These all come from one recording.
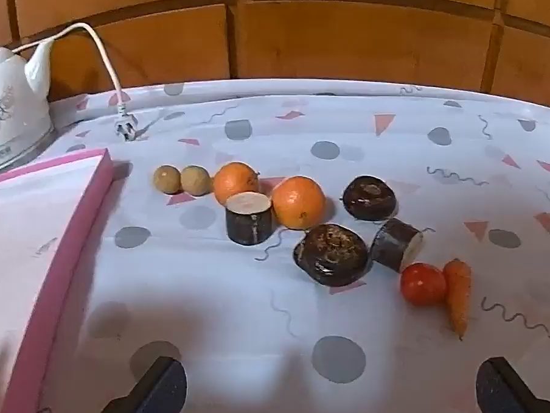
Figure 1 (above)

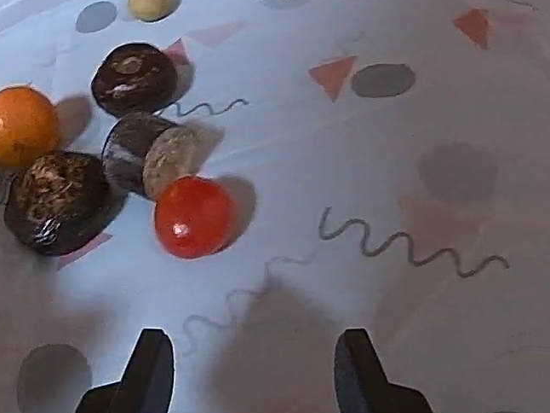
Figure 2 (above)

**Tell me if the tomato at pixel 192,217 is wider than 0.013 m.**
Yep.

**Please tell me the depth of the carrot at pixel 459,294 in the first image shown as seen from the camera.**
0.230 m.

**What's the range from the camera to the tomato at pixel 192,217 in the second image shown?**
0.180 m.

